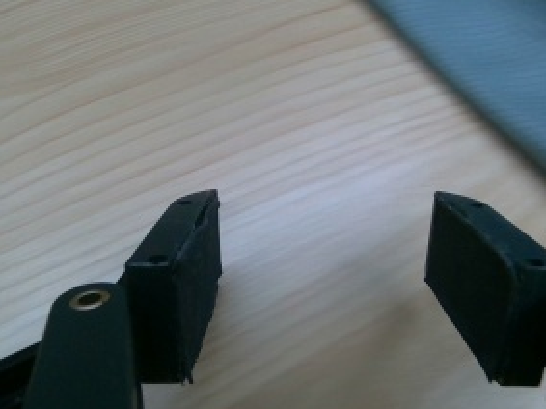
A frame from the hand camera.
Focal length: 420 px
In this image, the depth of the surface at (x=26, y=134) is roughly 0.13 meters.
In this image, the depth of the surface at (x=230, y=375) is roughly 0.10 meters.
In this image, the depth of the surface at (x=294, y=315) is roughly 0.11 meters.
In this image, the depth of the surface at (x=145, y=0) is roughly 0.17 meters.
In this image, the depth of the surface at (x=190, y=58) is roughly 0.16 meters.
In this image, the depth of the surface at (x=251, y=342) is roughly 0.11 meters.
